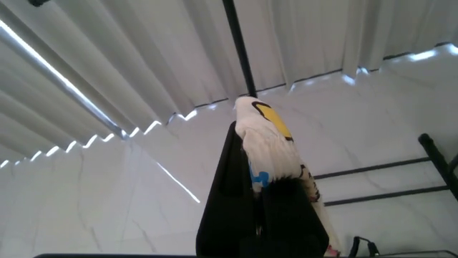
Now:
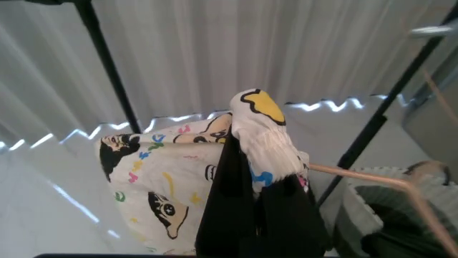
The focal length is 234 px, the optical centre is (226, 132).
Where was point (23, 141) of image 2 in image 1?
[138, 129]
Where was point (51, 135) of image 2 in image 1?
[157, 122]
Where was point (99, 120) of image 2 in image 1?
[193, 104]
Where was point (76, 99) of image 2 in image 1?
[173, 86]
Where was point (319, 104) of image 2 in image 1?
[434, 51]
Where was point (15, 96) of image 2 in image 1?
[130, 90]
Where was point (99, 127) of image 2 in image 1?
[195, 110]
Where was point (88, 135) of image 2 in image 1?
[185, 118]
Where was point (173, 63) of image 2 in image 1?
[257, 34]
